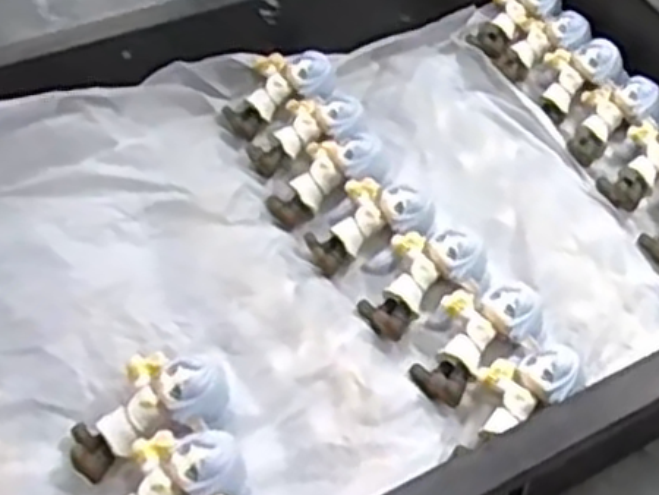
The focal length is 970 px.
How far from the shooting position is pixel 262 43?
54.7cm

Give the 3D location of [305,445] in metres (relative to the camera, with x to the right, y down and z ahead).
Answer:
(-0.008, 0.080, 0.413)

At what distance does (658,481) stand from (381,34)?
29.9 cm

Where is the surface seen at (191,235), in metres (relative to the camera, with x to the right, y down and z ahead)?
(-0.066, -0.007, 0.494)

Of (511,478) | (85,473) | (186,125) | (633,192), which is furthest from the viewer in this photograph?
(186,125)

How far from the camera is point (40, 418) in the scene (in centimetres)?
44.3

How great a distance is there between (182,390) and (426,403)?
0.100 metres

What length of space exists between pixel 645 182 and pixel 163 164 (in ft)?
0.814

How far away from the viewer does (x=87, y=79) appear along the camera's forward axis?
20.41 inches

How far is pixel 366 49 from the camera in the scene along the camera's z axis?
577mm

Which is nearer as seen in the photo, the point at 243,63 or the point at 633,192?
the point at 633,192

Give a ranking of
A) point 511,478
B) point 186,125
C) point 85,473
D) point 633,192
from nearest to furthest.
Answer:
point 511,478 < point 85,473 < point 633,192 < point 186,125

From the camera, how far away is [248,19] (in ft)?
1.743

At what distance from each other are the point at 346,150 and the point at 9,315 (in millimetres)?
172

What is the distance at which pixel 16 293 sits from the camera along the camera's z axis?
478 millimetres

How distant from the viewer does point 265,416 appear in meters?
0.425

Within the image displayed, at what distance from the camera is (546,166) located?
0.507 m

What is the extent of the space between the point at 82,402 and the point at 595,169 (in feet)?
0.908

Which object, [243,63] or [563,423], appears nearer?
[563,423]

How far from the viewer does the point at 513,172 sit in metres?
0.509

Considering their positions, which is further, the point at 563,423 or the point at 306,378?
the point at 306,378

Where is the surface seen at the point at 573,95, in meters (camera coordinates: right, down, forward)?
(0.136, -0.085, 0.528)

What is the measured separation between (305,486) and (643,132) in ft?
0.814
